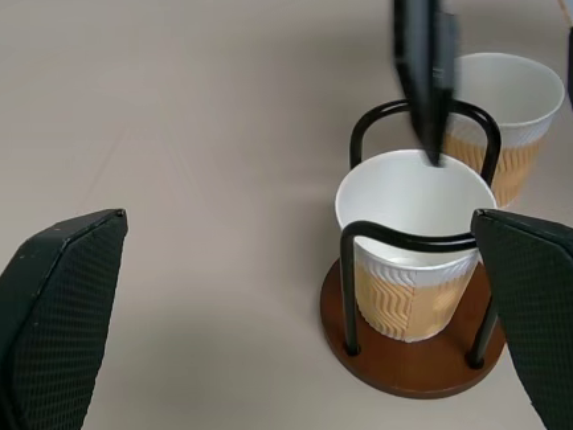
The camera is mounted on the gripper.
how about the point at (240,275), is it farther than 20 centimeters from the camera Yes.
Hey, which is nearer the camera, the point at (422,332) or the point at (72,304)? The point at (72,304).
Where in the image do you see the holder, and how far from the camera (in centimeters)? (414,351), 29.0 centimeters
